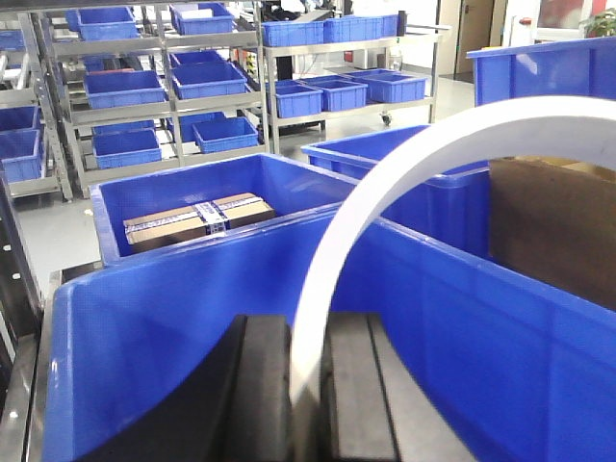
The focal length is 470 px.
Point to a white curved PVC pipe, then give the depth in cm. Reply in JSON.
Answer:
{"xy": [385, 184], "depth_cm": 10.8}

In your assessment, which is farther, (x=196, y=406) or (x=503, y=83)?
(x=503, y=83)

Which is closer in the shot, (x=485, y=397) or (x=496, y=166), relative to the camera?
(x=485, y=397)

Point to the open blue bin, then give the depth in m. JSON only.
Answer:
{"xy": [145, 328], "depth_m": 0.458}

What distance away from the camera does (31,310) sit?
71.3 centimetres

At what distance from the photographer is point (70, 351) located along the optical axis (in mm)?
322

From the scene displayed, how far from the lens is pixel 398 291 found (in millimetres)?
461

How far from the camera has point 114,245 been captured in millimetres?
506

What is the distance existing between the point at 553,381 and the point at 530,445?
0.208 ft

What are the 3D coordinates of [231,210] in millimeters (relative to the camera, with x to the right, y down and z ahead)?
(-106, 1, 838)

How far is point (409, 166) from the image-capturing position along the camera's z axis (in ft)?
0.357

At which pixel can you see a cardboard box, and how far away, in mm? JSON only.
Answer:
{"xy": [193, 219], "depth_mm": 805}

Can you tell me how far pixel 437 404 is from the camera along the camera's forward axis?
17.79 inches

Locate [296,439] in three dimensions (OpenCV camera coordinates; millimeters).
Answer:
(1, 43, 89)

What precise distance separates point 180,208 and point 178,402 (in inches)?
34.11

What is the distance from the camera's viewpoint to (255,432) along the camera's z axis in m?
0.075

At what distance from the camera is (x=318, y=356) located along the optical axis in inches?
3.82

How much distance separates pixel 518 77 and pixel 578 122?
3.353ft

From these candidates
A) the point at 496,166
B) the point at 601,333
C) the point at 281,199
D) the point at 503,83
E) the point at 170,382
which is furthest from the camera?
the point at 503,83

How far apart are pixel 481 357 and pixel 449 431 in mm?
335
